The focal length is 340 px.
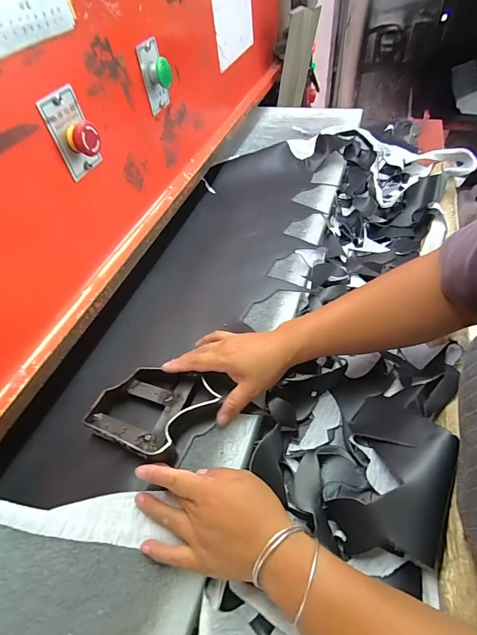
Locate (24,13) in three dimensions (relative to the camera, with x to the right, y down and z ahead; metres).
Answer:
(-0.208, -0.295, 0.325)

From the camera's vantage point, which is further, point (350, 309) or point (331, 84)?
point (331, 84)

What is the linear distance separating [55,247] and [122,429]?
247 millimetres

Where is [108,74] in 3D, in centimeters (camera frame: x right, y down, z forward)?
(-17.0, -31.8, 43.9)

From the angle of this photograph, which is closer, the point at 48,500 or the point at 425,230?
the point at 48,500

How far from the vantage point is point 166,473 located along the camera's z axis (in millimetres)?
335

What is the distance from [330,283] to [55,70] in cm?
44.5

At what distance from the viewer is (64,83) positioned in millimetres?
387

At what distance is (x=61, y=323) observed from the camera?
0.44m

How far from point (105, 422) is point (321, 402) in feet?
0.90

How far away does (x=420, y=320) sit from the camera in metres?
0.37

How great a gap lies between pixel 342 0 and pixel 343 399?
203.8 centimetres

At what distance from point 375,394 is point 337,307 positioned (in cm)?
12.6

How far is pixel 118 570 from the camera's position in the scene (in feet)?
1.06

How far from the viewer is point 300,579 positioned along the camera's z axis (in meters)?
0.26

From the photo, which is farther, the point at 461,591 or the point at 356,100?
the point at 356,100

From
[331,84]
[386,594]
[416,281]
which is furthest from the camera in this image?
[331,84]

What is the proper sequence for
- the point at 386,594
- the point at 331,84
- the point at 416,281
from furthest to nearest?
the point at 331,84, the point at 416,281, the point at 386,594

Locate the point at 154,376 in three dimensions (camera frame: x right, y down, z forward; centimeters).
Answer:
(-11.0, 7.8, 44.1)

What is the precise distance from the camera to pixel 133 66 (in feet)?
1.57

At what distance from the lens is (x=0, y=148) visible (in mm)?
332

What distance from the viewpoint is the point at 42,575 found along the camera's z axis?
0.33 meters

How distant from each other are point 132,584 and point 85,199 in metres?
0.44
